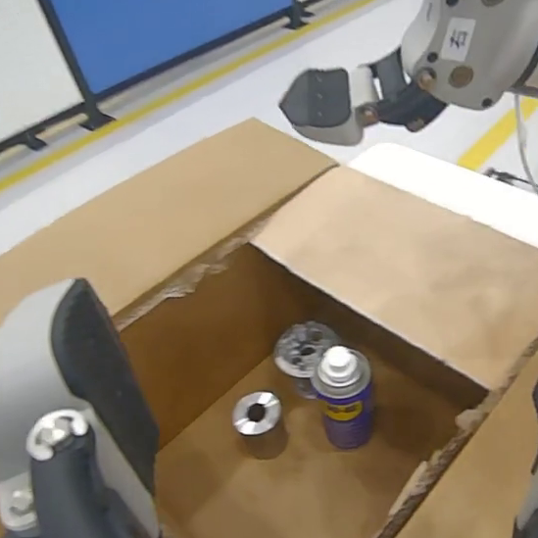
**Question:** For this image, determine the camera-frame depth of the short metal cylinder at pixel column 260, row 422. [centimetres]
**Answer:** 38.0 cm

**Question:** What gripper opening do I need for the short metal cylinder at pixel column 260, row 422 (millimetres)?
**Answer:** 39 mm

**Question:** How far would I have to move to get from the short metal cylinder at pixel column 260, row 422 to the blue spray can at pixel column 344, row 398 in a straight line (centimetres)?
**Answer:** 8.3 cm

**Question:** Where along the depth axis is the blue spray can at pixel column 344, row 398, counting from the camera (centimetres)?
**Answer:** 34.1 cm

